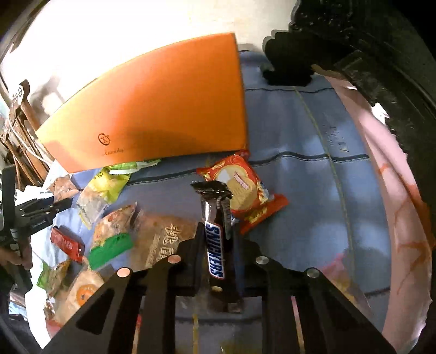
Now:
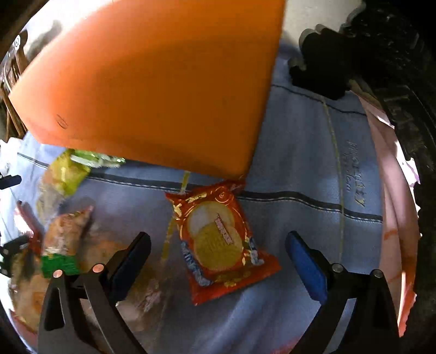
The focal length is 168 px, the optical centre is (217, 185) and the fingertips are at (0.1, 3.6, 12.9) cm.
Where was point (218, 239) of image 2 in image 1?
[239, 187]
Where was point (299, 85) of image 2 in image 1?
[273, 84]
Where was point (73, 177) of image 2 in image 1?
[115, 185]
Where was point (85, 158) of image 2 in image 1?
[124, 169]
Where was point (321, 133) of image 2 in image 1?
[298, 112]
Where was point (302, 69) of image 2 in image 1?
[271, 71]
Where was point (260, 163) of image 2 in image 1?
[257, 143]
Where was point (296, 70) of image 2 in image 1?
[268, 73]
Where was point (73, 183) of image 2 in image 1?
[115, 190]
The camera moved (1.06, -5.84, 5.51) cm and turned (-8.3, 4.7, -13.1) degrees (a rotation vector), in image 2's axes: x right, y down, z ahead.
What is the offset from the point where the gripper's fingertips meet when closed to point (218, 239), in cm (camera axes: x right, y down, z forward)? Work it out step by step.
In image 1: (239, 187)
Lens distortion: small
Without the rotation = (239, 187) rotated by (8.3, -4.7, 13.1) degrees = (227, 166)
Disparity in y = 166 − 239 = -73 px
Pixels from centre = 166 − 185 = -19 px
Depth = (focal length × move down − pixels from centre × move ahead) ÷ disparity = (168 × (-5.84) − (-19) × 5.51) ÷ (-73) = (-981.12 − (-104.69)) ÷ (-73) = -876.43 ÷ (-73) = 12.0 cm
Right of the camera = (x − centre x) × depth ÷ focal length = (218 − 217) × 12.0 ÷ 168 = 0.1 cm
Down from the camera = (y − centre y) × depth ÷ focal length = (239 − 185) × 12.0 ÷ 168 = 3.9 cm
From the fingertips = (right, down, depth) − fingertips = (0.1, 3.9, 12.0) − (0.1, 3.6, 12.9) = (0.0, 0.3, -0.9) cm
Between the fingers? yes
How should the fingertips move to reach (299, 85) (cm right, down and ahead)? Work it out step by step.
In image 1: (273, 84)
Lens distortion: too large to triangulate
Estimated depth ≈ 20.4 cm
Right of the camera ≈ 12.7 cm
Down from the camera ≈ -15.5 cm
From the fingertips = (right, down, depth) − fingertips = (12.7, -15.5, 20.4) − (0.1, 3.6, 12.9) = (12.6, -19.1, 7.5) cm
Between the fingers? no
